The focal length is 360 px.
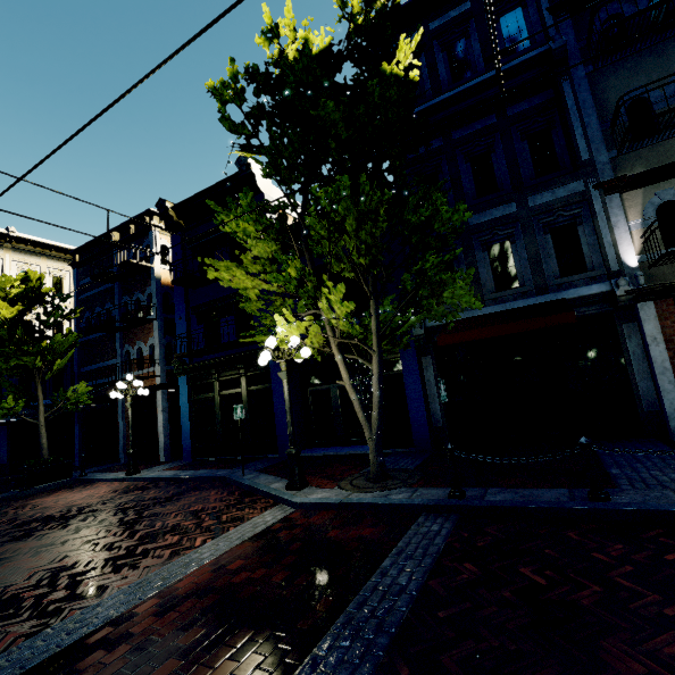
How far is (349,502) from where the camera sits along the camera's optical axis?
666cm

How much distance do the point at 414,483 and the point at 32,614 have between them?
589 centimetres

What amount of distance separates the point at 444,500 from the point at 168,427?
14.4 m

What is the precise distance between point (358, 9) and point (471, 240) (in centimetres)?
614

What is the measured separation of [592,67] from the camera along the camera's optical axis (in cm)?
927

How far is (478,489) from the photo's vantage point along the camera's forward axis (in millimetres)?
6354

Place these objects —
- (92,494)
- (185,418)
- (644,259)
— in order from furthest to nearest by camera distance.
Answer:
1. (185,418)
2. (92,494)
3. (644,259)

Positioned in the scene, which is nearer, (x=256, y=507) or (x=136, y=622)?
(x=136, y=622)

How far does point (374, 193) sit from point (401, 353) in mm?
5124

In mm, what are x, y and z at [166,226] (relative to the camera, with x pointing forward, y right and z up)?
(16583, -7739, 5027)

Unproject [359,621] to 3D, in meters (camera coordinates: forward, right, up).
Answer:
(3.47, 0.21, -2.66)

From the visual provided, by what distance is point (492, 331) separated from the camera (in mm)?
8423

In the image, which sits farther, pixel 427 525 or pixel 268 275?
pixel 268 275

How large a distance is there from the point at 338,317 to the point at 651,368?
7408mm

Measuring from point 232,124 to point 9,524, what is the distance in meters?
10.9

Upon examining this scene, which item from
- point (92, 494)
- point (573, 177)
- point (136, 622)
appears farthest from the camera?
point (92, 494)

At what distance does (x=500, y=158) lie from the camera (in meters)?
10.6

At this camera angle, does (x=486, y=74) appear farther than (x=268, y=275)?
Yes

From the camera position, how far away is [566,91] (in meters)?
9.41

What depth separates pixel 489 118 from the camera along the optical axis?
1071 cm

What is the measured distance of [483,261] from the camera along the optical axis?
1039 centimetres

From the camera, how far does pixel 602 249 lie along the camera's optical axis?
347 inches

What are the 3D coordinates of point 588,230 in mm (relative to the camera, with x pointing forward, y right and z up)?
(9153, 6464, 2768)
